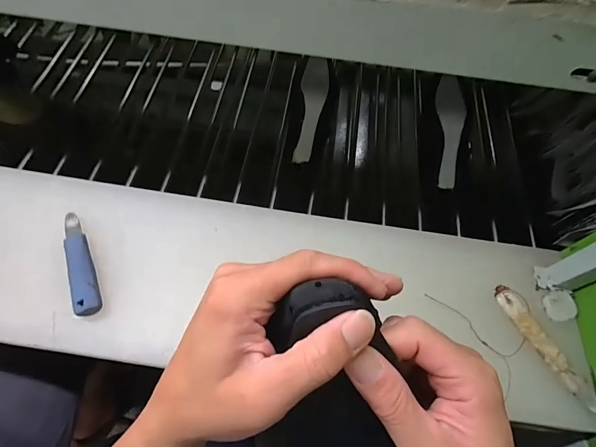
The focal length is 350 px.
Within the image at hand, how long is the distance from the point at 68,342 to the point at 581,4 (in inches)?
23.88

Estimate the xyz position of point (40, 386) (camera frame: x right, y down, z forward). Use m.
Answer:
(-0.392, 0.248, 0.522)

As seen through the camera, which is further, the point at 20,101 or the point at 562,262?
the point at 20,101

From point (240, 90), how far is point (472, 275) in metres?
0.562

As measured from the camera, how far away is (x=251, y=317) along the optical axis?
0.181m

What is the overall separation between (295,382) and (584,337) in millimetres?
485

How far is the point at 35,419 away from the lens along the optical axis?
50.6 cm

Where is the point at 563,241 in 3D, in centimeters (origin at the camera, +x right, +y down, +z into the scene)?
(40.0, 2.8, 53.7)

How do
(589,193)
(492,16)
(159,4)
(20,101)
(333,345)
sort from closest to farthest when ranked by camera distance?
1. (333,345)
2. (492,16)
3. (159,4)
4. (589,193)
5. (20,101)

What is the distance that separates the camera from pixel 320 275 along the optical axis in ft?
0.642

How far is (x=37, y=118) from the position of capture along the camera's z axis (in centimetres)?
61.6

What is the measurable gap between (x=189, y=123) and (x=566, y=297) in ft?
2.294

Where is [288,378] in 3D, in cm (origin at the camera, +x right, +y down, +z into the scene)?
(-0.5, 7.4, 16.7)

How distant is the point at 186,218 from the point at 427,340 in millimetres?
402

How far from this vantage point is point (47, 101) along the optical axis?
619 mm

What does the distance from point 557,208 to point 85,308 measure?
71.6 cm

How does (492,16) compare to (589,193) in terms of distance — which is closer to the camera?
(492,16)

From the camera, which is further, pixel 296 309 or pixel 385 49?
pixel 385 49

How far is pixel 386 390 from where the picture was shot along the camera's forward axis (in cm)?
19.0

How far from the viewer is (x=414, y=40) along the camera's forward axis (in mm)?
346

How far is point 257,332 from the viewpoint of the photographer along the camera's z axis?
0.606ft

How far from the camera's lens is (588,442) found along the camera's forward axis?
1.440 ft

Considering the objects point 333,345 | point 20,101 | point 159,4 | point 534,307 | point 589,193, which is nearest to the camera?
point 333,345
